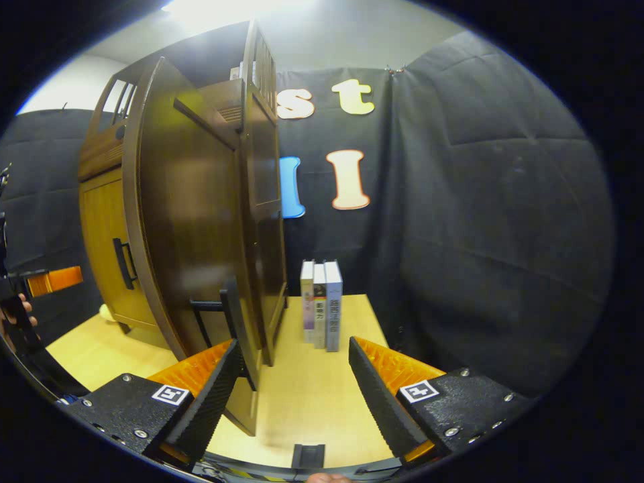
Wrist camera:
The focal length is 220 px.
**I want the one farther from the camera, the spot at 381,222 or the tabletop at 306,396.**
The spot at 381,222 is farther.

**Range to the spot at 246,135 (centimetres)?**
It's roughly 32.8 cm from the lens.

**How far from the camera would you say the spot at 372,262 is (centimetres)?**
Roughly 104.0 cm.

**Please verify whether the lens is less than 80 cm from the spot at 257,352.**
yes

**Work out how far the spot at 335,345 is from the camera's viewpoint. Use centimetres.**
Roughly 53.6 cm from the viewpoint.

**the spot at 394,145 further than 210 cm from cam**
no

